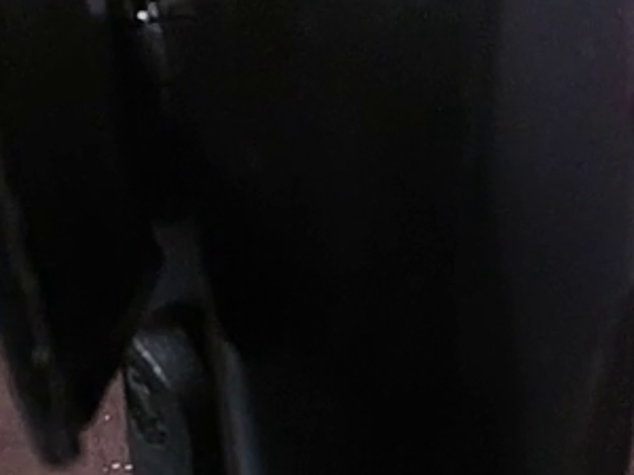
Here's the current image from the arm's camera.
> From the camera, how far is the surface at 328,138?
0.046m.
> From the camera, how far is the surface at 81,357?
0.050m.
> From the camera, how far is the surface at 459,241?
0.046m.
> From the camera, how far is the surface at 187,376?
0.078m.
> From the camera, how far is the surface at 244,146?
0.049m.
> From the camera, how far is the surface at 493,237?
0.046m.
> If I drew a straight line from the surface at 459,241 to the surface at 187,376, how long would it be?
0.043m.
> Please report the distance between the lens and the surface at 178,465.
0.083m.
